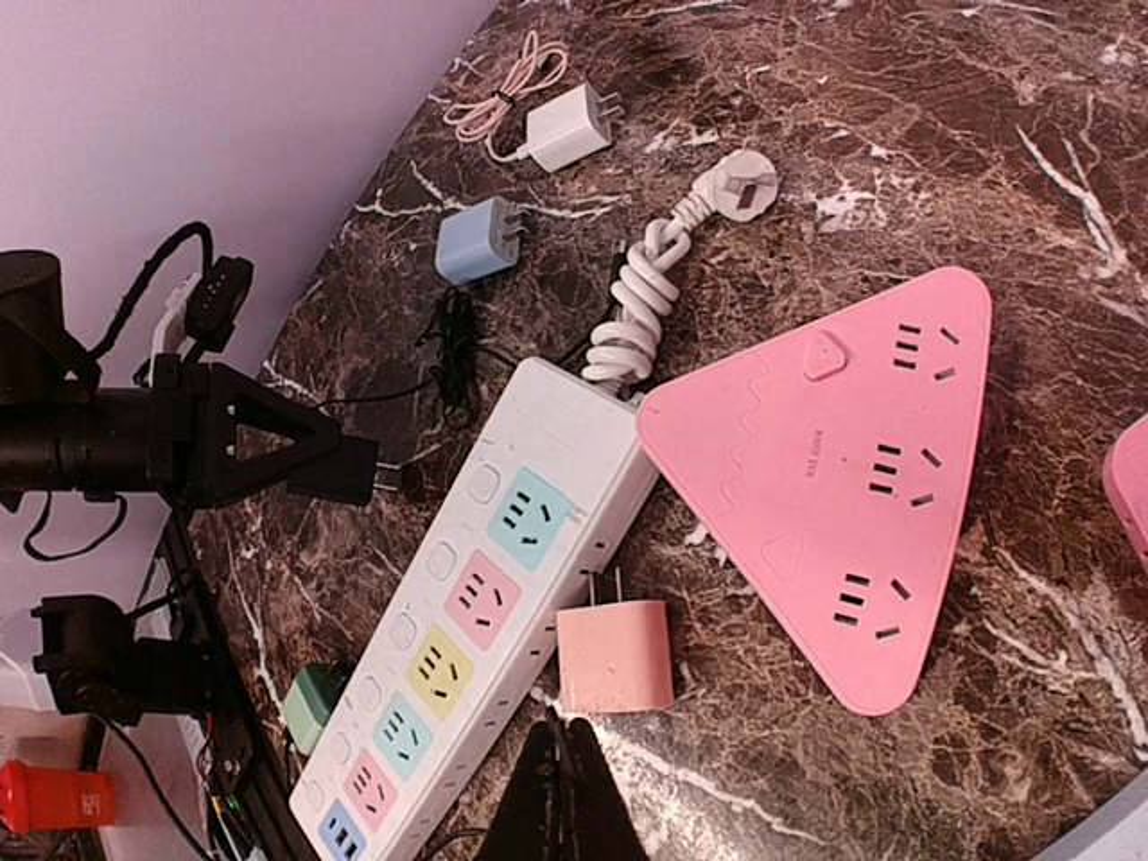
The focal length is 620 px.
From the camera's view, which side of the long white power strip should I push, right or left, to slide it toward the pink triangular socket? left
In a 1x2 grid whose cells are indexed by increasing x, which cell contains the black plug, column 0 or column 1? column 0
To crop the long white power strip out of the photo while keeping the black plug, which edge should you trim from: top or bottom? bottom
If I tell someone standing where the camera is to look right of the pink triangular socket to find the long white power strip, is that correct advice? no
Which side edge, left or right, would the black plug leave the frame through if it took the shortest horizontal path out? left
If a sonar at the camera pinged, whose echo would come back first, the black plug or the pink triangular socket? the pink triangular socket
